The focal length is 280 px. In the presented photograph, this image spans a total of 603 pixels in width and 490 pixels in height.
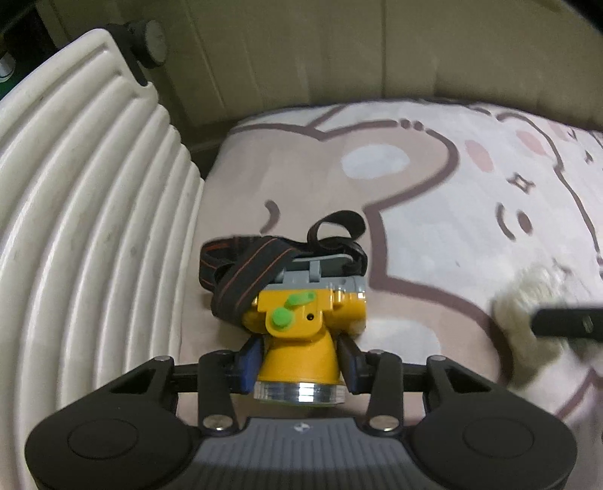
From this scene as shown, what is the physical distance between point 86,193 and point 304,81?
290 millimetres

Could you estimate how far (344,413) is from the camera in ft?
0.514

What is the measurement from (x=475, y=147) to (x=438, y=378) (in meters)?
0.279

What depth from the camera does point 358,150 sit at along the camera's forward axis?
10.02 inches

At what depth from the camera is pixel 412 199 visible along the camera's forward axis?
0.731 feet

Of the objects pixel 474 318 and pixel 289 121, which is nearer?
pixel 474 318

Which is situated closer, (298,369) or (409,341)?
(298,369)

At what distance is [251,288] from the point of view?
134mm

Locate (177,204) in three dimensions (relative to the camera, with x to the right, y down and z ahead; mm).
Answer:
(-95, -55, 197)

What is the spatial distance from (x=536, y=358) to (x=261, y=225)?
24.0 cm

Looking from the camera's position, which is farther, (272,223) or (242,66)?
(242,66)

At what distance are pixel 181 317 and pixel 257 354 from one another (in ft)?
0.348

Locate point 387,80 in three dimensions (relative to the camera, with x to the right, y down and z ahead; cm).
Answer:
(10.7, -24.4, 27.8)

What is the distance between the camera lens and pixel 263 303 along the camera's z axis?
0.130 meters

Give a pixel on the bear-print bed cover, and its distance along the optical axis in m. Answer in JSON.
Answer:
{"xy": [433, 233], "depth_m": 0.206}

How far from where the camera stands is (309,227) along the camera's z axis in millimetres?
226

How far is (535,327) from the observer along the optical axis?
129mm

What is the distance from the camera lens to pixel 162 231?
0.590 feet
